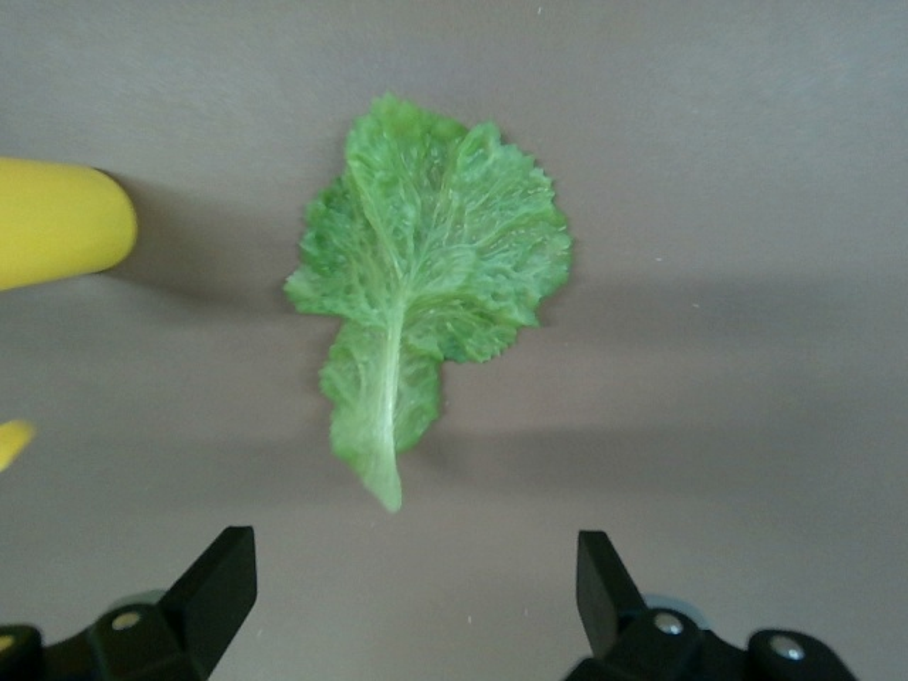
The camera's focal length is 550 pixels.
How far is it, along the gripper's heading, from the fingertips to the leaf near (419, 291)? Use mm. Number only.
86
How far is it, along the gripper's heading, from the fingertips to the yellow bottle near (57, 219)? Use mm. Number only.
48
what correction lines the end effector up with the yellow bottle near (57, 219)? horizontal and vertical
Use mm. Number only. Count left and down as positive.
[135, -100]
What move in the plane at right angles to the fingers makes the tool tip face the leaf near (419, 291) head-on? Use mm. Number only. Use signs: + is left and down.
[5, -73]
